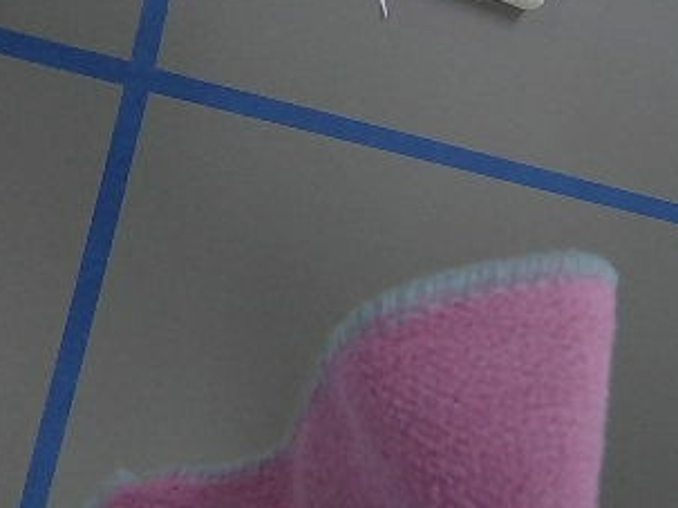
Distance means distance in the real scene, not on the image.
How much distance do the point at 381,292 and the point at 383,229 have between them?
1.14 inches

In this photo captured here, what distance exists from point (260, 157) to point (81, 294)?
3.64 inches

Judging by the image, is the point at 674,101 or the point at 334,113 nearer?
the point at 334,113

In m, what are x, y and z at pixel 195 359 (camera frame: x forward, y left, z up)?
(0.460, 0.061, -0.045)

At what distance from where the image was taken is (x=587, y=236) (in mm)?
512

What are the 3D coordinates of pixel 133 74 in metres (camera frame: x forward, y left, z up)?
(0.436, 0.084, 0.074)

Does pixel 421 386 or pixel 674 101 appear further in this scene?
pixel 674 101

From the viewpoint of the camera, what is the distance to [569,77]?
19.60 inches

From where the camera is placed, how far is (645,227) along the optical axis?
20.57 inches

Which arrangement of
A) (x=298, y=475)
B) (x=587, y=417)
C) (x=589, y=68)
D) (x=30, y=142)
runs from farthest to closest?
(x=589, y=68) → (x=30, y=142) → (x=298, y=475) → (x=587, y=417)

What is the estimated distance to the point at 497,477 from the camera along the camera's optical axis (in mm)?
164

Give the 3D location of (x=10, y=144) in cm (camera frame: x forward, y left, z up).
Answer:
(42.5, 12.9, 4.4)

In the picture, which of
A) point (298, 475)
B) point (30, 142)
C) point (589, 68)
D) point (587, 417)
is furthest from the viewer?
point (589, 68)

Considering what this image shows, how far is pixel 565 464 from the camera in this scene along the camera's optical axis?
165mm

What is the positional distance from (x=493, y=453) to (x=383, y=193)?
1.038ft

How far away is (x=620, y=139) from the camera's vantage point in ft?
1.677

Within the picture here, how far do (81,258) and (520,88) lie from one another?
21.3 cm

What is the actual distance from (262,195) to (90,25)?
0.099 meters

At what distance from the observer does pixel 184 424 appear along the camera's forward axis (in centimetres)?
46.2

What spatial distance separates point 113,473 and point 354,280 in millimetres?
130

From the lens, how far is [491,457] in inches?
6.51

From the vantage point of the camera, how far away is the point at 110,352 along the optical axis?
44.8 centimetres

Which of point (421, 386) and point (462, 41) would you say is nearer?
point (421, 386)
